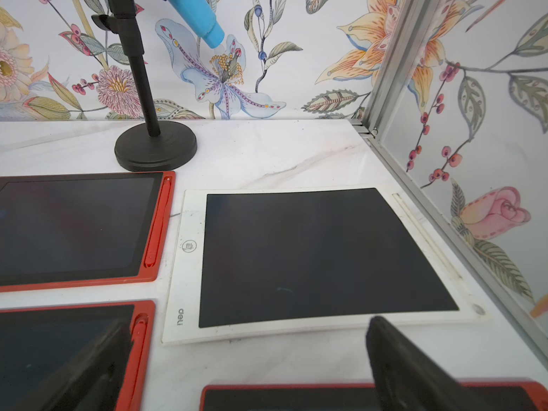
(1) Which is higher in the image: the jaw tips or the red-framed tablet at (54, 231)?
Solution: the red-framed tablet at (54, 231)
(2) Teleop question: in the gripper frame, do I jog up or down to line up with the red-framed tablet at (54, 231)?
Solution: down
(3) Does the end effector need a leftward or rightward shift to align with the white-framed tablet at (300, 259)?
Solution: right
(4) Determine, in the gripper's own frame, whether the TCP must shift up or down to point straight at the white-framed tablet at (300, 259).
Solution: down
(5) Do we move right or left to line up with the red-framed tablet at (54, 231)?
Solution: left
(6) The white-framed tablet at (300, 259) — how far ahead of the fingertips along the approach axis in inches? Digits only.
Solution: 4.5
